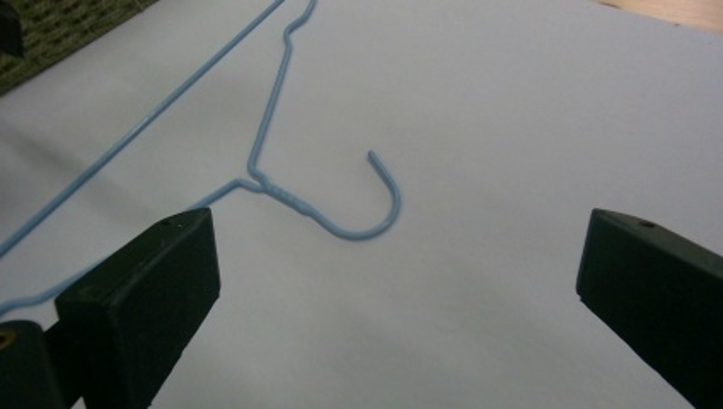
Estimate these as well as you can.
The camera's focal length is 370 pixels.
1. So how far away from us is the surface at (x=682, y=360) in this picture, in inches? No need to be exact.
3in
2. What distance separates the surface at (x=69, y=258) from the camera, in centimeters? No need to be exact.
22cm
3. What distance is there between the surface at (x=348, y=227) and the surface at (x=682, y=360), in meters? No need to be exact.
0.16m
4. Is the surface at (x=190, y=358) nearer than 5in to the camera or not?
No
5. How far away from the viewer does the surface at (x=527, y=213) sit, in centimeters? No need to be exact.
21cm
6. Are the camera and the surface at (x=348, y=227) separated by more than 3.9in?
Yes
